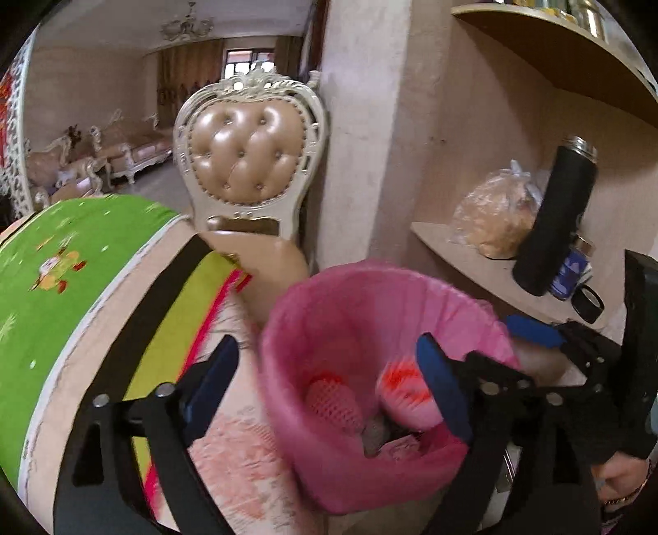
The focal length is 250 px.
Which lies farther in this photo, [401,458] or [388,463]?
[401,458]

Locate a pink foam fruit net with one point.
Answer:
(333, 401)

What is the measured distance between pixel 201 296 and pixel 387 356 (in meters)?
0.267

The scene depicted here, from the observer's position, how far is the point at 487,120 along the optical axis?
0.926ft

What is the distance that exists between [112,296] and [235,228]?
74.8cm

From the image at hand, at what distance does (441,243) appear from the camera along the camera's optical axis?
342 millimetres

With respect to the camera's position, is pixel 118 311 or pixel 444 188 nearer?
pixel 118 311

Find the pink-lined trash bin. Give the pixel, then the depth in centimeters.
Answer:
(329, 466), 11.5 centimeters

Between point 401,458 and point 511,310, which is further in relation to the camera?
point 511,310

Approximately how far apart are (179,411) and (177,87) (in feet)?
18.962

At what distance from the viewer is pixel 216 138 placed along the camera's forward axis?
70.8 cm

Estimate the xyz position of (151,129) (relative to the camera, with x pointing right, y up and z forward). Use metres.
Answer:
(-3.468, 2.759, 3.483)

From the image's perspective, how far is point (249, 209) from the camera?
874 millimetres

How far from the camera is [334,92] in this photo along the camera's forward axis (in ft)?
2.246

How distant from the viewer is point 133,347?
0.550ft

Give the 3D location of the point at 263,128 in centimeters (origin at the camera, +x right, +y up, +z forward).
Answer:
(-21.2, 46.4, 71.6)

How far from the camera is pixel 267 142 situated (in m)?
0.732

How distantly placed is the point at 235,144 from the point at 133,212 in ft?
1.521

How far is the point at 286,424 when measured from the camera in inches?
5.31
